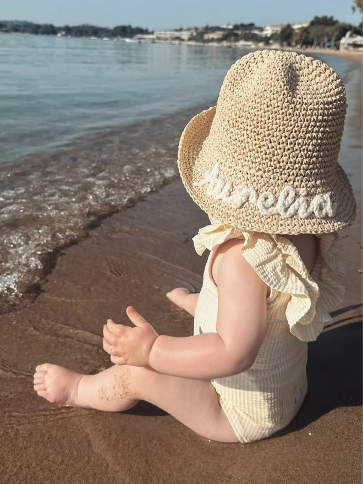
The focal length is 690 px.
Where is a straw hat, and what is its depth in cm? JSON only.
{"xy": [272, 148], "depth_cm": 72.7}
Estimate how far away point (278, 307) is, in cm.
77.6
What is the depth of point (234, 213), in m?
0.742
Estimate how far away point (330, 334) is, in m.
1.094
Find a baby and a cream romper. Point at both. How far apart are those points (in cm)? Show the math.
Baby: pixel (246, 259), depth ≈ 73.9 cm
Cream romper: pixel (285, 326), depth ≈ 80.2 cm
Gap across the image ≈ 9.4 cm
Depth gap = 80.2 - 73.9 = 6.3 cm
Straight-line distance = √(gap across the image² + depth gap²) = √(9.4² + 6.3²) = 11.3 cm
